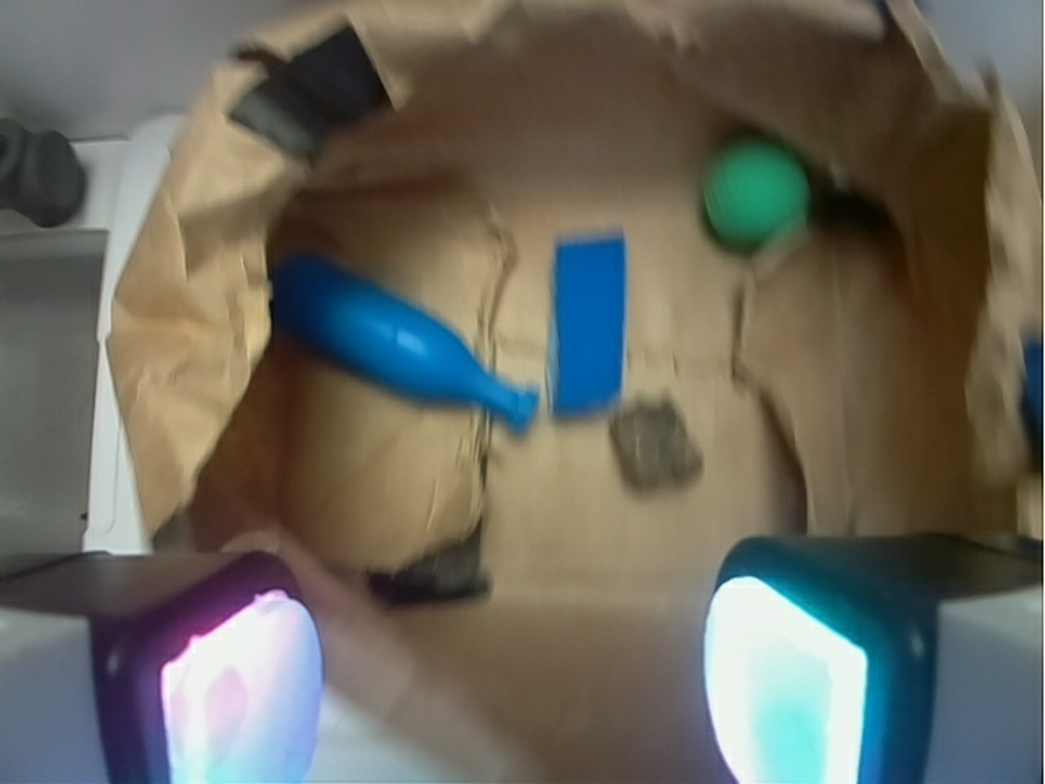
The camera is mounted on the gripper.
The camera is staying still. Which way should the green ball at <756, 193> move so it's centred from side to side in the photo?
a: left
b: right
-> a
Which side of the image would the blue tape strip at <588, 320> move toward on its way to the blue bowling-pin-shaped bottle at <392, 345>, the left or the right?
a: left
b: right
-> a
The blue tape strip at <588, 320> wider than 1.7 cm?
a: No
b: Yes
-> b
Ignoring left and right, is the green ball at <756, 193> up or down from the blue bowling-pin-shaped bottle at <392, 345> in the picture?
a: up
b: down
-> a
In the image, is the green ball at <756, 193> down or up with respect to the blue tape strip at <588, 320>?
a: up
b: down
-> a
